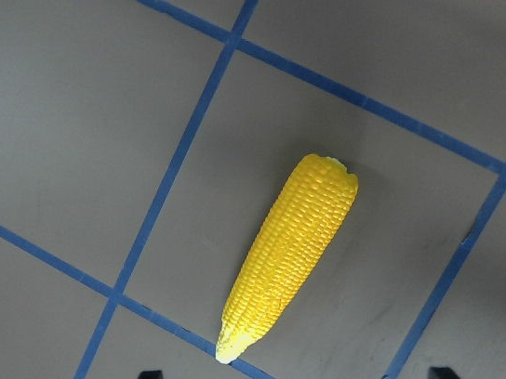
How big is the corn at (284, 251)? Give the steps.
Actual span ≈ 18.2 cm
Endpoints: (221, 362), (337, 162)
Apparent span = √((337 − 221)² + (362 − 162)²) = 231 px
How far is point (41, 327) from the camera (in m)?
0.40
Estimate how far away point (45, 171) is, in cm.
38.0
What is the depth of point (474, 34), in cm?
32.2
